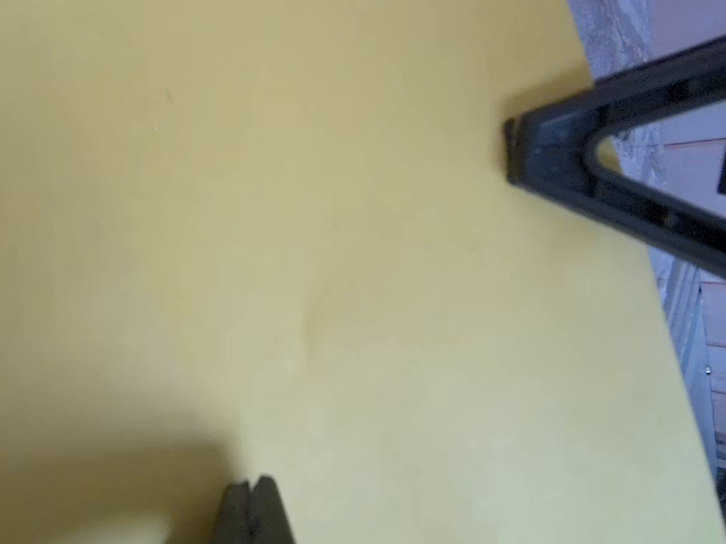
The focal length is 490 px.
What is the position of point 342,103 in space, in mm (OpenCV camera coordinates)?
(-5, -33, 100)

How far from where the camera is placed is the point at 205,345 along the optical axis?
0.273ft

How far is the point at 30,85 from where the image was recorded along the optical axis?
0.059 metres

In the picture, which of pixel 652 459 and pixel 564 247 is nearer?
pixel 564 247

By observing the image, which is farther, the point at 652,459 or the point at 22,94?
the point at 652,459

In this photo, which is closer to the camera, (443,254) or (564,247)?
(443,254)

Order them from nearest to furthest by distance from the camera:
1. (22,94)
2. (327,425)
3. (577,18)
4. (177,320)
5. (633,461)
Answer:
(22,94), (177,320), (327,425), (633,461), (577,18)

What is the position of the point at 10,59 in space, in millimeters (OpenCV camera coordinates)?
(-49, -28, 57)

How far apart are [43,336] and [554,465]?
0.441ft

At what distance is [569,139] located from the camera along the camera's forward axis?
12.3 centimetres

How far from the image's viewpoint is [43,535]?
0.217 feet

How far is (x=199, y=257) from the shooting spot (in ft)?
0.266

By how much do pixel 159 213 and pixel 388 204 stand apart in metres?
0.051

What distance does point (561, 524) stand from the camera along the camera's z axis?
0.155 meters

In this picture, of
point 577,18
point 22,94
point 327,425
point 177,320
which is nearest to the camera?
point 22,94

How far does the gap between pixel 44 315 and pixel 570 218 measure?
0.131 metres

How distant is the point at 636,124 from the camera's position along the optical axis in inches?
4.80

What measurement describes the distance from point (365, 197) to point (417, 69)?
31 mm

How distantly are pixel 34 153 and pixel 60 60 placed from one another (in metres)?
0.014

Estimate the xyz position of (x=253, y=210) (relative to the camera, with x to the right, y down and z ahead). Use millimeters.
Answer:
(-21, -11, 88)

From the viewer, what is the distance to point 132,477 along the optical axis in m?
0.075

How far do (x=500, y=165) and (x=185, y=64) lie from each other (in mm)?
82

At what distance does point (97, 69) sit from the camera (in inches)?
2.59
